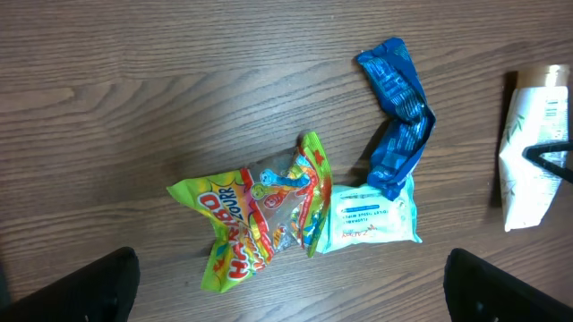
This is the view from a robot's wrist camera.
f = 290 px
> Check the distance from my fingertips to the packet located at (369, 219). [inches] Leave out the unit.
10.1
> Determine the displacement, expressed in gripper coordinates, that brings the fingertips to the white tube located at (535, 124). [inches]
12.0 right; 1.7 down; 10.5 forward
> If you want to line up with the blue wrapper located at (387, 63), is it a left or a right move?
right
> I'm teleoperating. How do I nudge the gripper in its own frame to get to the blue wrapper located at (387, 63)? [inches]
4.3 right; 1.2 up; 10.3 forward
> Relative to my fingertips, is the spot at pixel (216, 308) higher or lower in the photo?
Lower.
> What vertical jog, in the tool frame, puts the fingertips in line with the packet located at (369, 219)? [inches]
5.3 down
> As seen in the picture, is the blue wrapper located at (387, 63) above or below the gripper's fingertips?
Above.
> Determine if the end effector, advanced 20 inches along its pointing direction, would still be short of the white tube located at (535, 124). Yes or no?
No.
